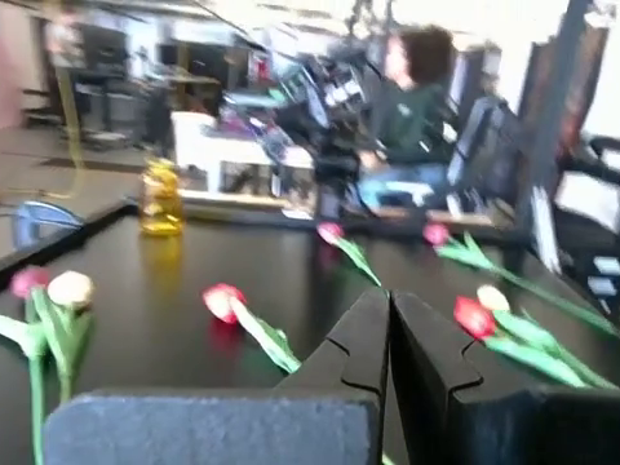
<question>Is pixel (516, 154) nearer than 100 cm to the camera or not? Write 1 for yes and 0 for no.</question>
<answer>1</answer>
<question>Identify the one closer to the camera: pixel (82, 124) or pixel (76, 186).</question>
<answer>pixel (76, 186)</answer>
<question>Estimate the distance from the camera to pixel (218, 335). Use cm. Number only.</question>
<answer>42.7</answer>
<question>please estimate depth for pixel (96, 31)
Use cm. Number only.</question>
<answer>498.9</answer>
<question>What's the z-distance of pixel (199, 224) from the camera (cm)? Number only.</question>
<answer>74.1</answer>
